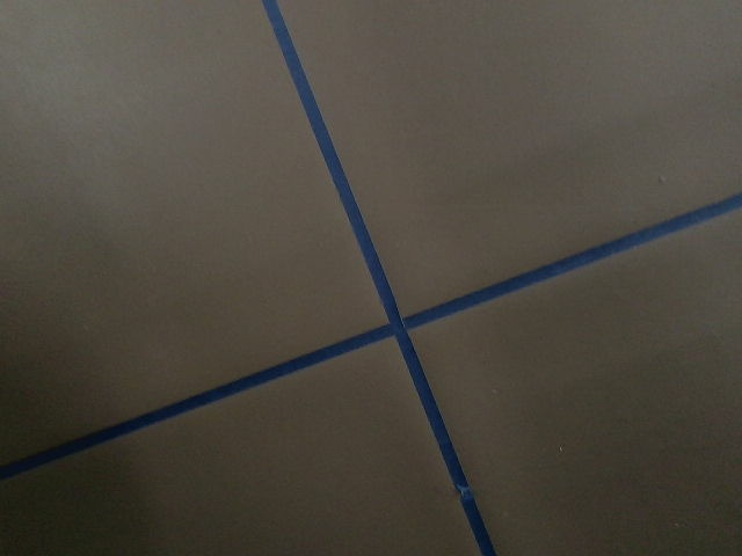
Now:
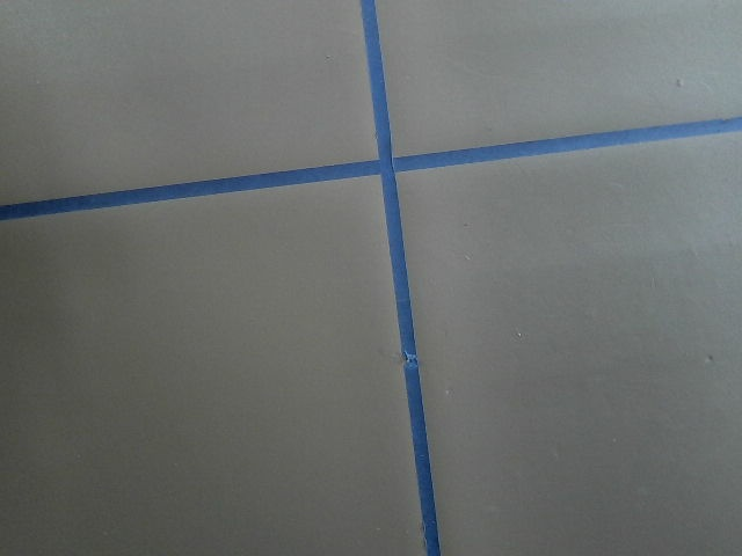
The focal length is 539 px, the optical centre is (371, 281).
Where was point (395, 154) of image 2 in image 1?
[403, 315]
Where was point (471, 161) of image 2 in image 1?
[475, 304]
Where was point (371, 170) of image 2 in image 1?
[385, 334]
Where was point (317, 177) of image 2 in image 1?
[339, 351]
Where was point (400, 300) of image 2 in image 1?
[442, 442]
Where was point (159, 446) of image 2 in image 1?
out of view
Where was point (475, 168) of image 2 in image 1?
[481, 309]
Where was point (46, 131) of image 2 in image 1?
[106, 365]
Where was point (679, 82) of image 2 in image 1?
[662, 179]
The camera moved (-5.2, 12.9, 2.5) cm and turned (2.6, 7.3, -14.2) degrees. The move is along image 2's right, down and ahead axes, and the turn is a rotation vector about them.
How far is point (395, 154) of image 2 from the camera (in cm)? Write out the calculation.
Same point in image 1: (403, 315)
Lens distortion: small
With the camera's turn undone = (403, 315) rotated by (-2.6, -7.3, 14.2) degrees = (322, 338)
Disparity in y = 338 - 154 = 184 px
Pixels from centre = 338 - 281 = 57 px
Depth = (focal length * move down - pixels from centre * move ahead) / disparity = (539 * 12.9 - 57 * 2.5) / 184 = (6953.1 - 142.5) / 184 = 6810.6 / 184 = 37.0 cm
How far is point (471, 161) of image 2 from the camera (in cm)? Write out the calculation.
Same point in image 1: (475, 304)
Lens distortion: small
With the camera's turn undone = (475, 304) rotated by (-2.6, -7.3, 14.2) degrees = (394, 344)
Disparity in y = 344 - 161 = 183 px
Pixels from centre = 344 - 281 = 63 px
Depth = (focal length * move down - pixels from centre * move ahead) / disparity = (539 * 12.9 - 63 * 2.5) / 183 = (6953.1 - 157.5) / 183 = 6795.6 / 183 = 37.1 cm
